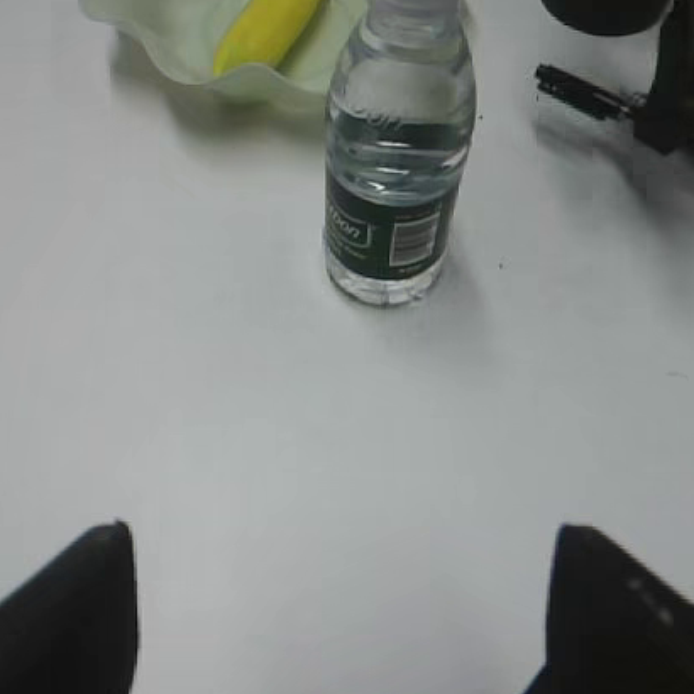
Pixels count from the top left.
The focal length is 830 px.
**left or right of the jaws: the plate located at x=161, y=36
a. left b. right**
a

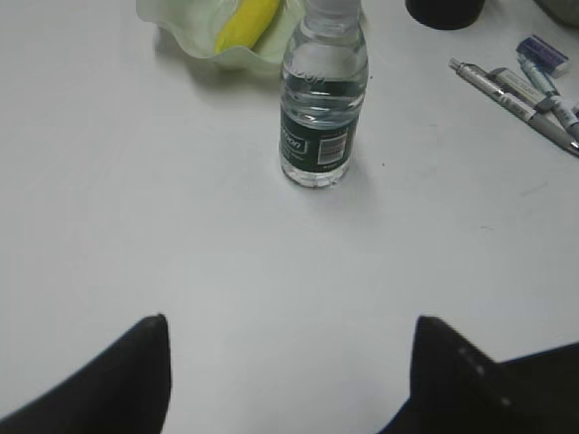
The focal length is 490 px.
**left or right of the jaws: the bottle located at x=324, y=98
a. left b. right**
b

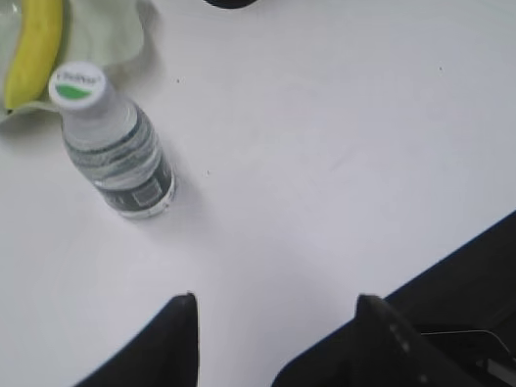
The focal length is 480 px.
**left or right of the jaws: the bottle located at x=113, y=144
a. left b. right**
a

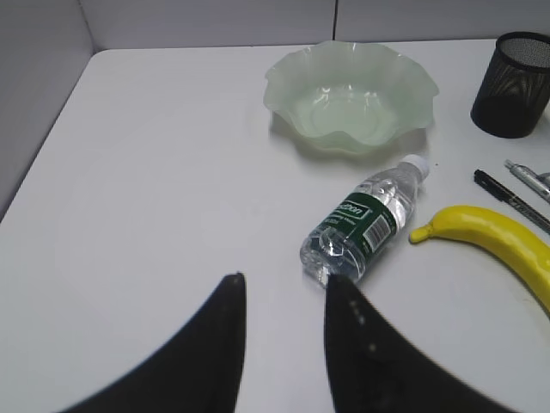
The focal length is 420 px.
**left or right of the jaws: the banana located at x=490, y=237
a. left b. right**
b

